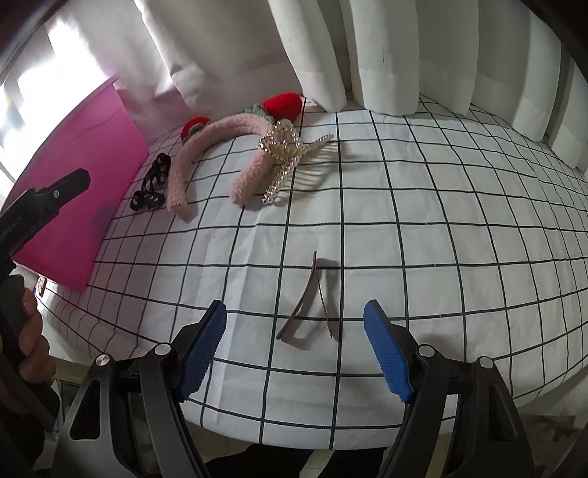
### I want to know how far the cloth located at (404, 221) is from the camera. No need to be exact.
18 cm

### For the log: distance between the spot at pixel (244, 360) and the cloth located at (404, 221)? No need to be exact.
17 cm

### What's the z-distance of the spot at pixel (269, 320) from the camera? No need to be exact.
16 cm

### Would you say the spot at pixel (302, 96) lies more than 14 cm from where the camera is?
yep

